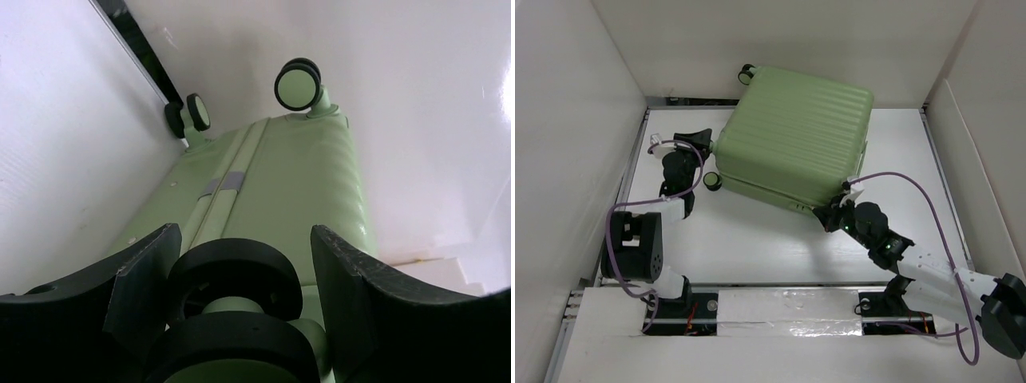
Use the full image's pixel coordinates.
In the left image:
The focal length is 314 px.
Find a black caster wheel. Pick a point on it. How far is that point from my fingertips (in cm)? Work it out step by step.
Where the fingertips would meet: pixel (245, 229), depth ≈ 14.9 cm
Black caster wheel: pixel (235, 275), depth ≈ 10.8 cm
Forward = object depth - fingertip depth = 10.8 - 14.9 = -4.1 cm
Right of the fingertips ≈ -0.2 cm
Down from the fingertips ≈ 1.1 cm
Straight-line distance = √(forward² + right² + down²) = √((-4.1)² + (-0.2)² + 1.1²) = 4.2 cm
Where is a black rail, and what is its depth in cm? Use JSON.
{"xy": [140, 40], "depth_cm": 43.1}
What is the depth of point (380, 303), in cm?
6.6
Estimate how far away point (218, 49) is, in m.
0.436
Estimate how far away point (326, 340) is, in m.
0.115
